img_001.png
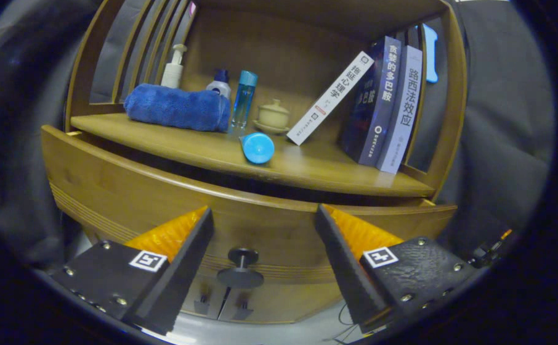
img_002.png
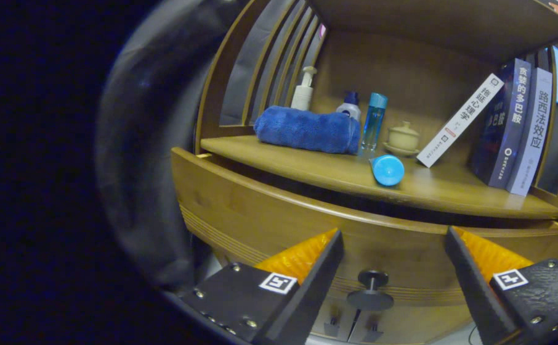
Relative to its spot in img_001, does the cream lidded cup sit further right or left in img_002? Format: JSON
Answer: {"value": "right"}
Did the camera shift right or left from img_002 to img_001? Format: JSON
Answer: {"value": "right"}
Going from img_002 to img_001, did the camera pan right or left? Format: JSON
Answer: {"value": "right"}
